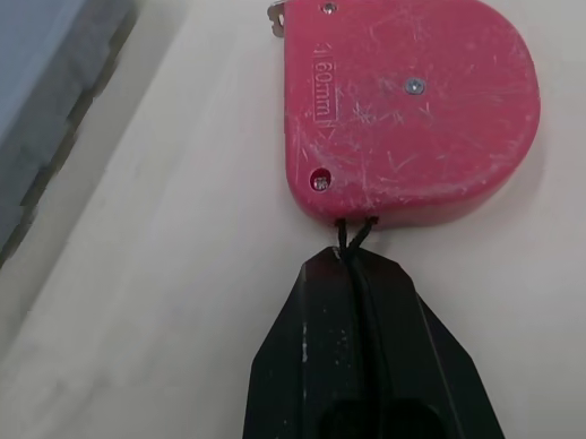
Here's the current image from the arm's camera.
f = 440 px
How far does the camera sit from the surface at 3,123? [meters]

0.102

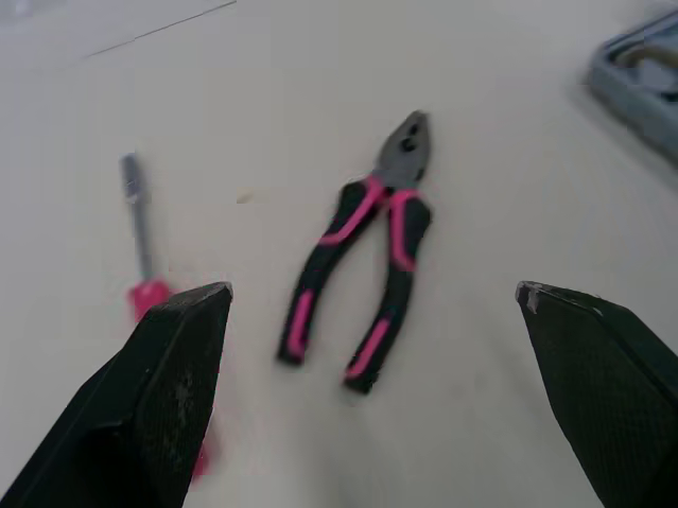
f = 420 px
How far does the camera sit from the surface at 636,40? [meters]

0.239

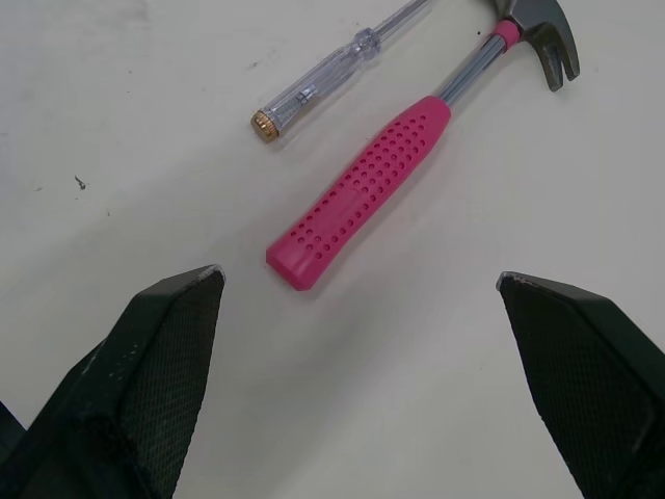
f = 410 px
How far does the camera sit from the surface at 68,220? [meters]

0.160

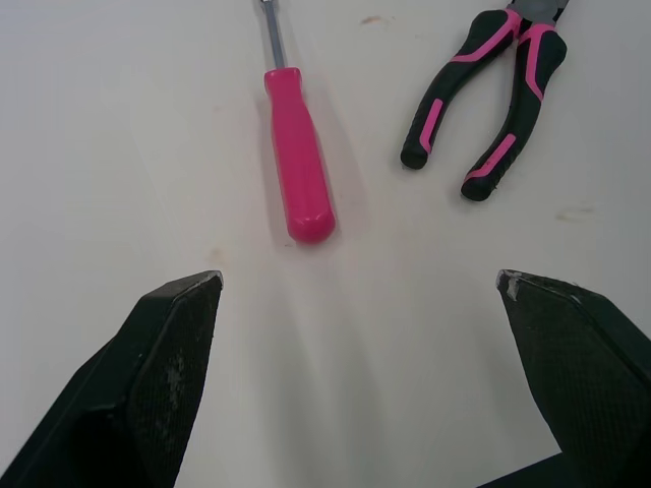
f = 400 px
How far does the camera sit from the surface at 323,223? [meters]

0.170

